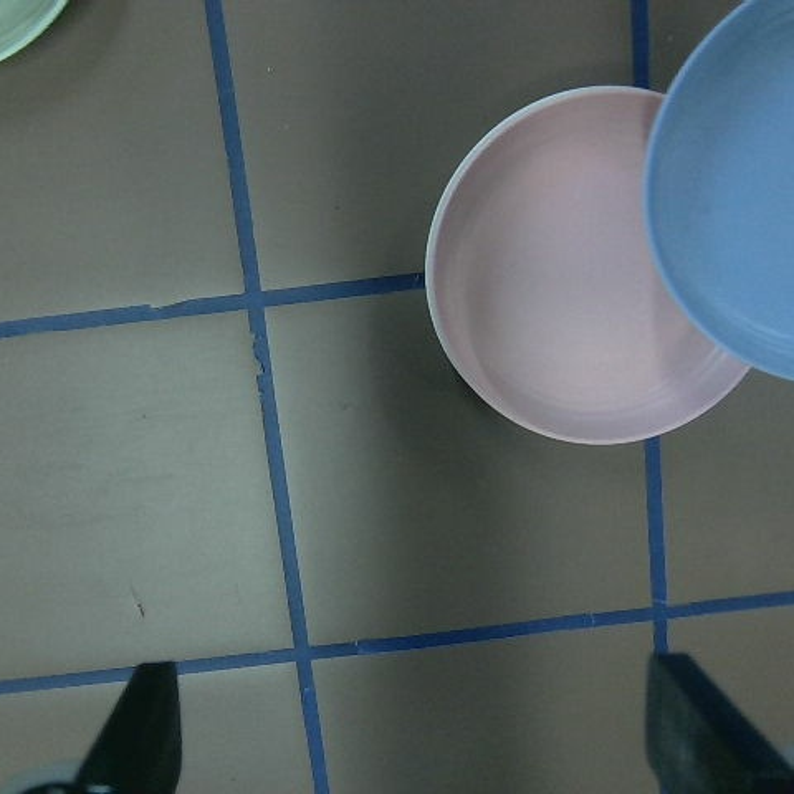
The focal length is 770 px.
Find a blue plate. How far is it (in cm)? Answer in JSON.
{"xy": [791, 184], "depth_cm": 41.6}
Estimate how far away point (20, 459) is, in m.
0.491
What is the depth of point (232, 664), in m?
0.521
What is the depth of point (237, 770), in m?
0.536
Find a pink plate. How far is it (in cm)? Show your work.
Position in the image: (559, 282)
Opposite edges: (517, 113), (620, 441)
Apparent size = √((620 - 517)² + (441 - 113)²) = 344 px
True size ≈ 20.3 cm
Depth = focal length × true size / apparent size = 770 × 20.3 / 344 = 45.4 cm
